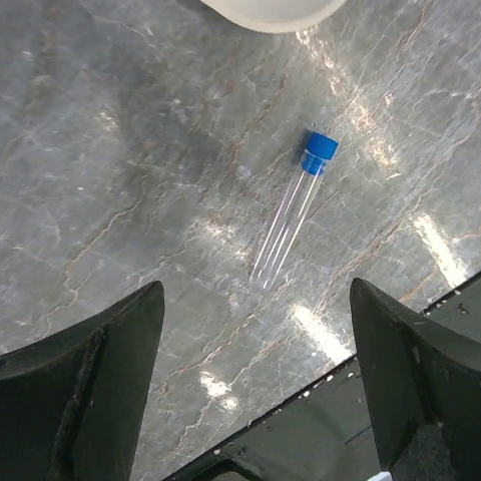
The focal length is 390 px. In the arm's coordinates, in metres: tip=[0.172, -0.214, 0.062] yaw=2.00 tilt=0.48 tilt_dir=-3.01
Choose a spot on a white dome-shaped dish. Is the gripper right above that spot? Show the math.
White dome-shaped dish: pixel (261, 15)
Going straight down, the gripper lands at: (241, 235)
Error right in the picture: about 0.007 m
Error up in the picture: about 0.095 m
Picture right, in the arm's axes = (cos(yaw), sin(yaw)) = (cos(2.00), sin(2.00)) = (-0.416, 0.909)
Picture up, in the arm's axes = (-sin(yaw), cos(yaw)) = (-0.909, -0.416)
Move = error right * picture right + error up * picture up = 0.007 * (-0.416, 0.909) + 0.095 * (-0.909, -0.416) = (-0.089, -0.033) m
Goal = tip + move = (0.172, -0.214) + (-0.089, -0.033) = (0.083, -0.247) m
Length of the move = sqrt((-0.089)^2 + (-0.033)^2) = 0.095 m
Lined up (within 0.02 m)? 0.095 >= 0.02, so no
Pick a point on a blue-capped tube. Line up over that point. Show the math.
Blue-capped tube: pixel (321, 147)
Going straight down, the gripper lands at: (241, 235)
Error right in the picture: about 0.036 m
Error up in the picture: about 0.044 m
Picture right, in the arm's axes = (cos(yaw), sin(yaw)) = (cos(2.00), sin(2.00)) = (-0.416, 0.909)
Picture up, in the arm's axes = (-sin(yaw), cos(yaw)) = (-0.909, -0.416)
Move = error right * picture right + error up * picture up = 0.036 * (-0.416, 0.909) + 0.044 * (-0.909, -0.416) = (-0.055, 0.014) m
Goal = tip + move = (0.172, -0.214) + (-0.055, 0.014) = (0.117, -0.200) m
Length of the move = sqrt((-0.055)^2 + 0.014^2) = 0.057 m
Lined up already (within 0.02 m)? 0.057 >= 0.02, so no
